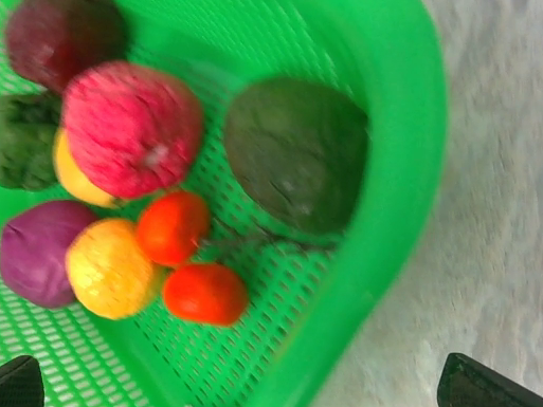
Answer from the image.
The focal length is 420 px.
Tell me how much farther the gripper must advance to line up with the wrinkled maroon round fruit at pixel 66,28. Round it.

Roughly 21 cm.

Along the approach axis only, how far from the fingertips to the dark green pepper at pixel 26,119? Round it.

Close to 23 cm.

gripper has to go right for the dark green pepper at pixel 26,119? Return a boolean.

False

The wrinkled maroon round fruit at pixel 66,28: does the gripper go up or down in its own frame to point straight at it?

Shift up.

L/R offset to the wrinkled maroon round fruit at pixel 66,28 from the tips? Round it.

11 cm to the left, roughly.

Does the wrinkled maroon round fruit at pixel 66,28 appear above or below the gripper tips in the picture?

The wrinkled maroon round fruit at pixel 66,28 appears above the gripper tips in the picture.

